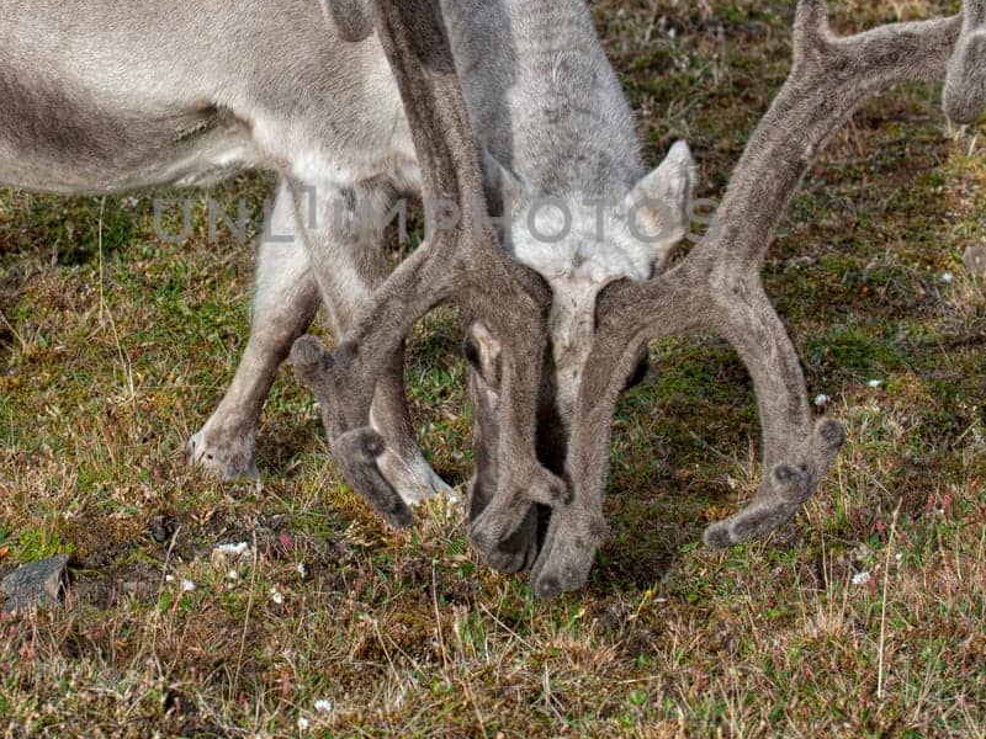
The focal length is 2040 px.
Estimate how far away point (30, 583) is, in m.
5.762
